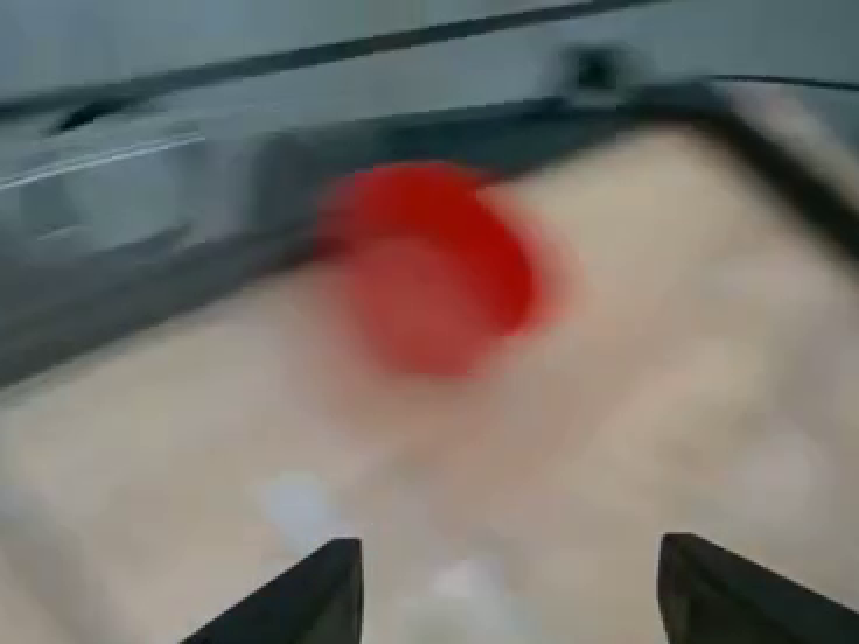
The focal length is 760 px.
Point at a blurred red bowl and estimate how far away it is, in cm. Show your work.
Location: (430, 262)
Edges: (382, 165), (482, 366)
Span in pixels = √((482 − 382)² + (366 − 165)²) = 225 px
Real span ≈ 11.5 cm
Depth = focal length × real span ÷ span in pixels = 760 × 11.5 ÷ 225 = 38.8 cm
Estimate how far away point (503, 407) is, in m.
0.388
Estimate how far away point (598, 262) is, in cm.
48.9
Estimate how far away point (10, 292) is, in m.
0.300
